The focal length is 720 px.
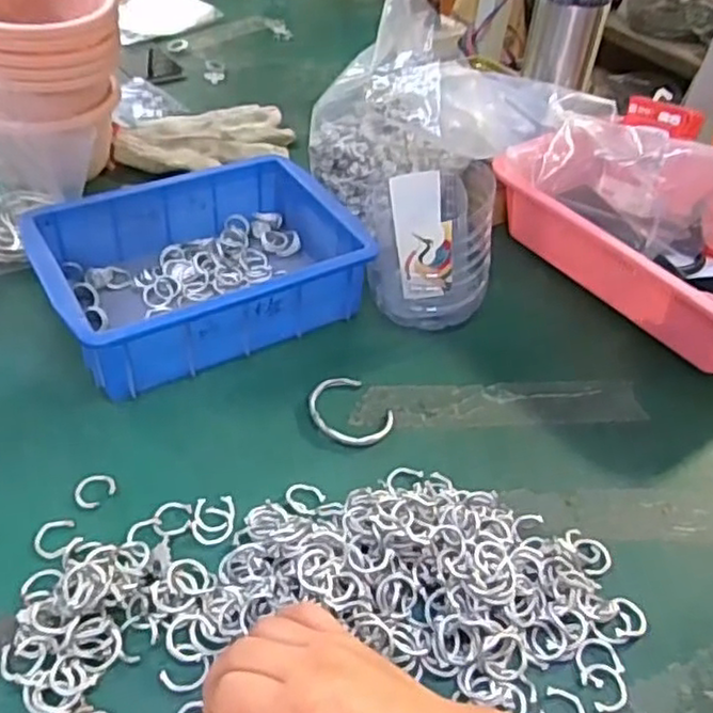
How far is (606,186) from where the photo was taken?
74.0 centimetres

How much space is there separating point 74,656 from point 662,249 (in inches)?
22.61

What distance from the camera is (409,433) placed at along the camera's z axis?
20.81 inches

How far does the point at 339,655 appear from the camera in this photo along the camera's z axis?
0.33 metres

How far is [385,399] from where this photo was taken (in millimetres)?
554

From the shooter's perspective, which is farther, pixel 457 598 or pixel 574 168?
pixel 574 168

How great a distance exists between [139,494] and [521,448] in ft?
0.89

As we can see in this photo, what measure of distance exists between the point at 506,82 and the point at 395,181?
221mm

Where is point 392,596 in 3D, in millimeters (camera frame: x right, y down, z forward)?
(21, 139, 419)

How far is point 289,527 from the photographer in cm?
43.3

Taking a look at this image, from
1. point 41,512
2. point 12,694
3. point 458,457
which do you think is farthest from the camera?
point 458,457

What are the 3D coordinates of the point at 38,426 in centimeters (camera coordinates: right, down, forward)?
(-22.7, 5.0, 51.5)

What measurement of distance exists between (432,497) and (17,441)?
290 millimetres

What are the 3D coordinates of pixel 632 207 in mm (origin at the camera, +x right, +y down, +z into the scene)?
(280, -151, 730)

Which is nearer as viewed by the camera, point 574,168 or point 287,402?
point 287,402

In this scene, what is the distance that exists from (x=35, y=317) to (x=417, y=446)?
33.5 centimetres

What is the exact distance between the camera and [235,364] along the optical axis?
569 mm

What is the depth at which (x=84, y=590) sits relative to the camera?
404mm

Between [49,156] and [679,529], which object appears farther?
[49,156]

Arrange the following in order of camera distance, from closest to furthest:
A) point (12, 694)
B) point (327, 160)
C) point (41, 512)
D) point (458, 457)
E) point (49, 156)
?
point (12, 694) < point (41, 512) < point (458, 457) < point (49, 156) < point (327, 160)

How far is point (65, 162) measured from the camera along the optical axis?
0.59 meters

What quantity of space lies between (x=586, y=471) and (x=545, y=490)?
3.9 cm

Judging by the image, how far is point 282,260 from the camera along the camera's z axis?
0.67 m
